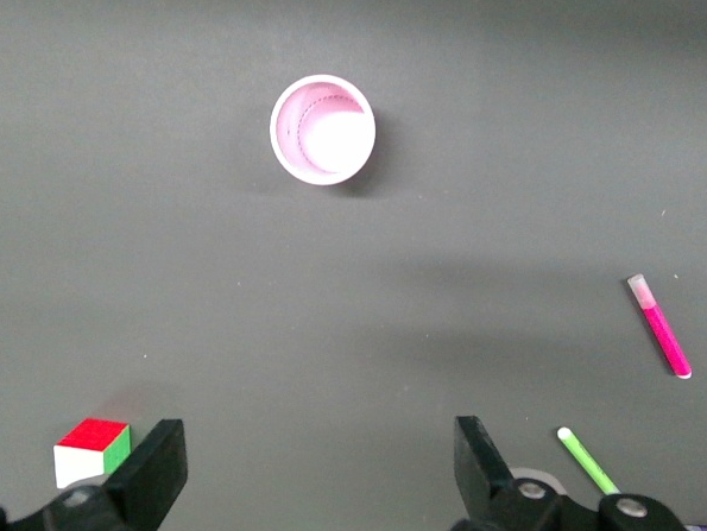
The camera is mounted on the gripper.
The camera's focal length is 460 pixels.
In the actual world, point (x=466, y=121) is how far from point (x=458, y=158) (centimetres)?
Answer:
3.7 centimetres
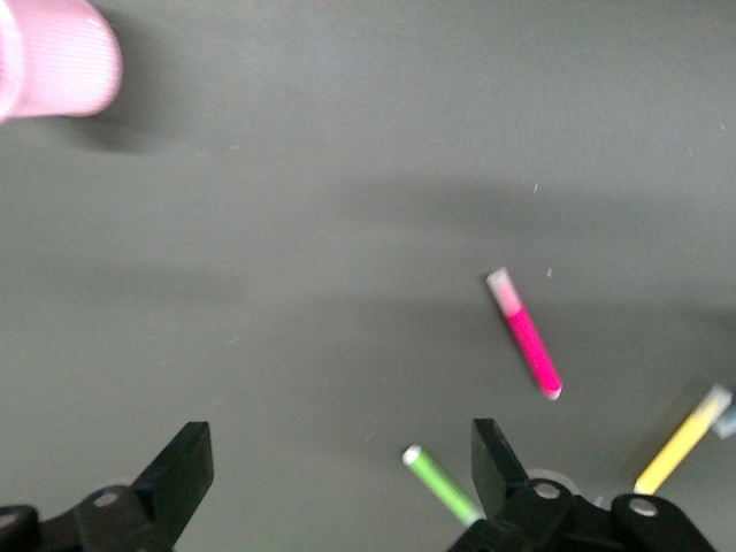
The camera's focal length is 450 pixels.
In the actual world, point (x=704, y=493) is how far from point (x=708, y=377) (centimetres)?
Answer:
14.4 centimetres
